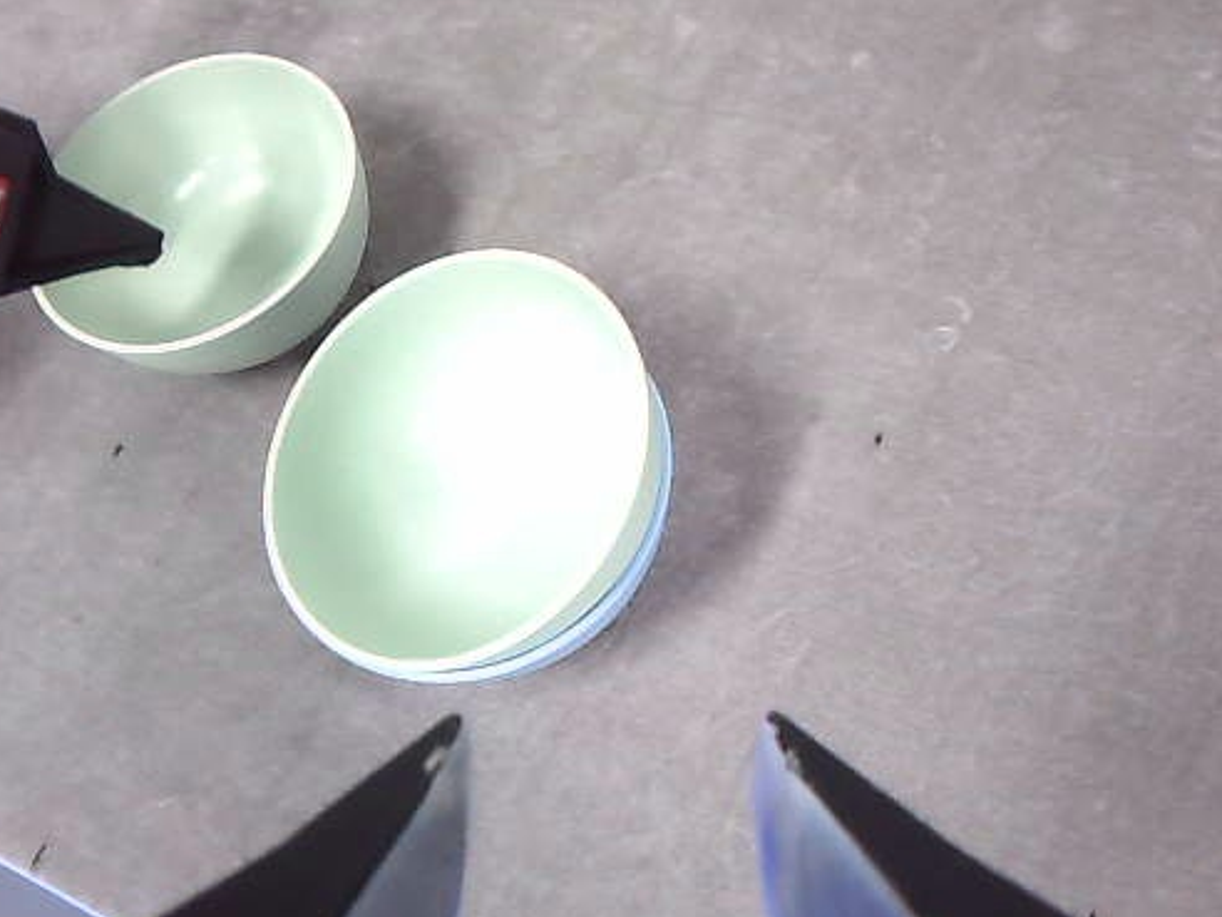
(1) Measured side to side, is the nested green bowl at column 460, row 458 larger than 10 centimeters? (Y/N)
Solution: Y
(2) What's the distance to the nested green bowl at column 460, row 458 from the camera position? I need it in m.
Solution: 0.409 meters
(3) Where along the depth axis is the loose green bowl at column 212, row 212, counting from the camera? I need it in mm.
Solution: 480 millimeters
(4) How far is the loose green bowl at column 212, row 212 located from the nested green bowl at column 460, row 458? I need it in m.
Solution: 0.174 meters
